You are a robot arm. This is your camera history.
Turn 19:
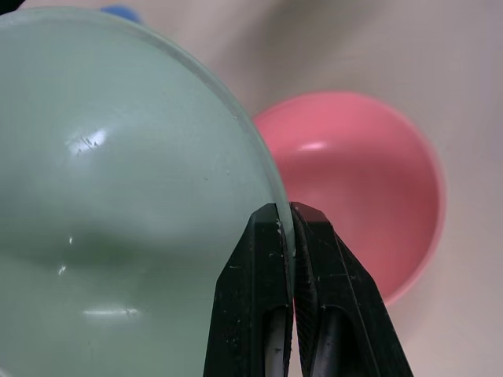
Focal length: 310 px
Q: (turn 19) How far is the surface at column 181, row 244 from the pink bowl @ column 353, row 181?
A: 5.1 in
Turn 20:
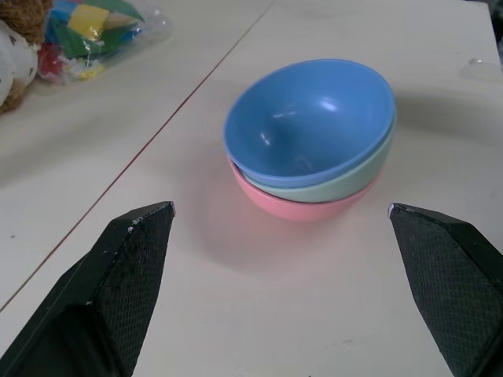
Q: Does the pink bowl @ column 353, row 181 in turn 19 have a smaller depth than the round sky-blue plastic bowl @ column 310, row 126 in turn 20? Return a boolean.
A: true
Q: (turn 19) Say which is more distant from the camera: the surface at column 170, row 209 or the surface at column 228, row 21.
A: the surface at column 228, row 21
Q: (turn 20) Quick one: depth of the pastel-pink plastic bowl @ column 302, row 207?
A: 8.6 in
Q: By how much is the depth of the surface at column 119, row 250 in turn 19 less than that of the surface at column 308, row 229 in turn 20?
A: 5.2 in
